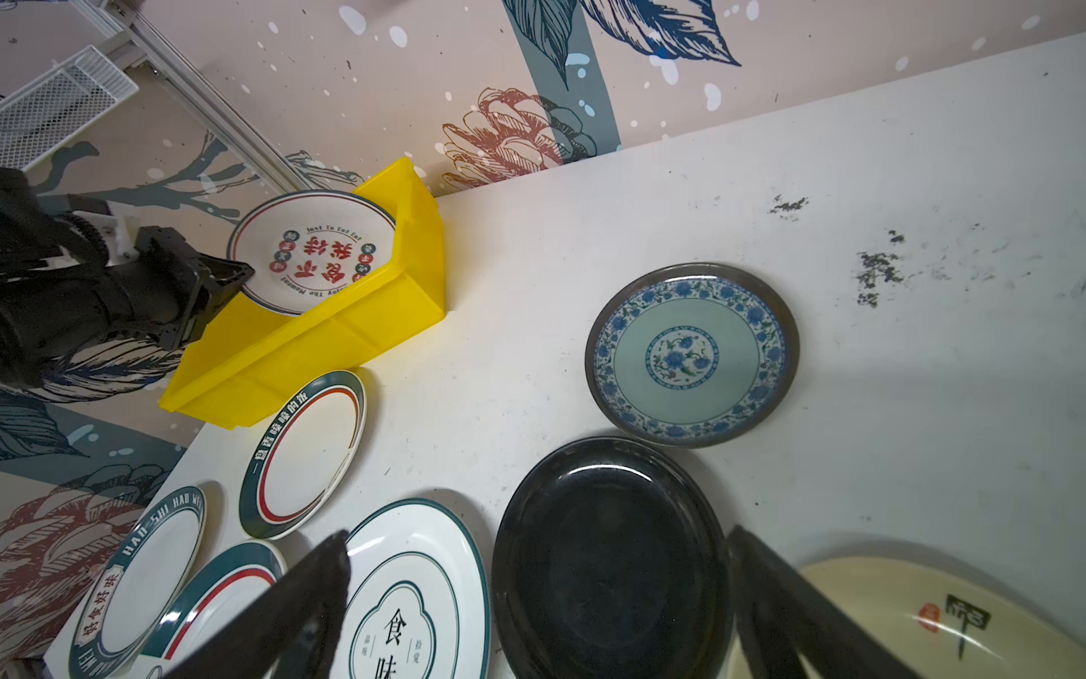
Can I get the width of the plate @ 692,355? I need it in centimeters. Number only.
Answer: 15.1
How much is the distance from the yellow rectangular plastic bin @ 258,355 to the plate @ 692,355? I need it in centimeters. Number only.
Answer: 46.2
